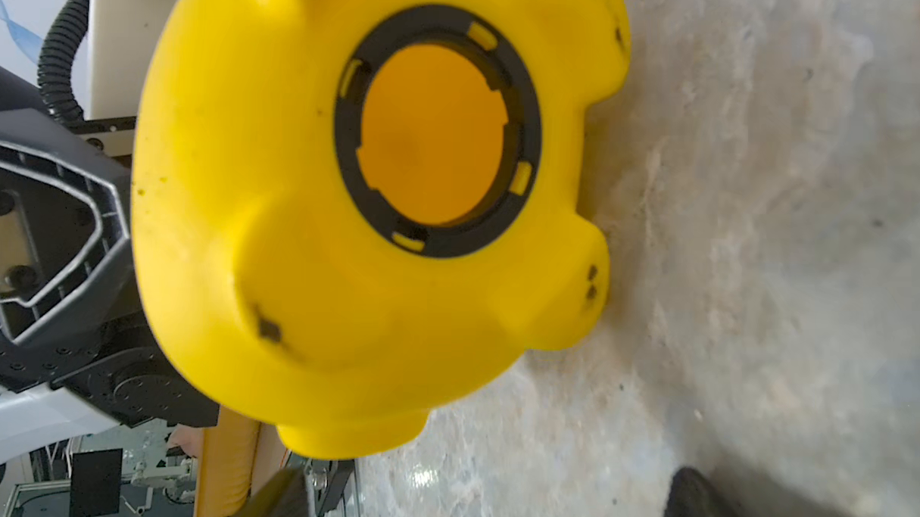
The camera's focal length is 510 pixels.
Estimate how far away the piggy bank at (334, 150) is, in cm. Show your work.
Real span ≈ 9.2 cm
Edges: (153, 58), (608, 291)
Span in pixels = √((608 − 153)² + (291 − 58)²) = 511 px
Distance from the camera = focal length × real span ÷ span in pixels = 510 × 9.2 ÷ 511 = 9.2 cm
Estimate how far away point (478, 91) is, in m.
0.098
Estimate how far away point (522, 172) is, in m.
0.099
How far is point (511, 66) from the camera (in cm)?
9.6
